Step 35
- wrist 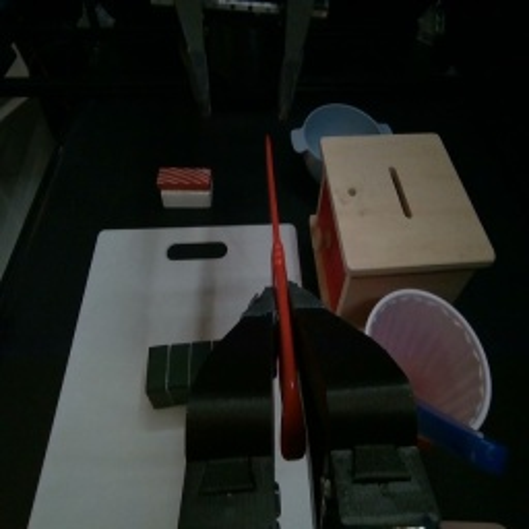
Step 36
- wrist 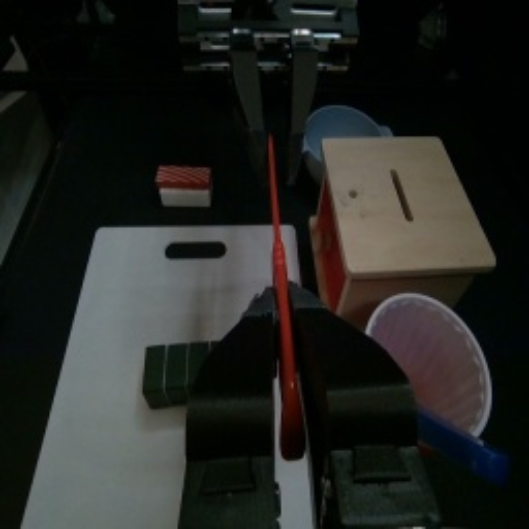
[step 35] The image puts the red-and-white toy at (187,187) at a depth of 45.4 centimetres.
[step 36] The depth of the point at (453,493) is 31.6 centimetres.
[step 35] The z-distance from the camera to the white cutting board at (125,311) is 39.3 centimetres.
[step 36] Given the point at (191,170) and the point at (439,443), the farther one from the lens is the point at (191,170).
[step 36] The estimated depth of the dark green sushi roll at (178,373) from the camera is 31.8 centimetres.
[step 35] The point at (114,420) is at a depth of 33.3 centimetres.
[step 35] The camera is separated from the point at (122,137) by 54.3 centimetres.
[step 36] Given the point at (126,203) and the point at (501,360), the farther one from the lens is the point at (126,203).
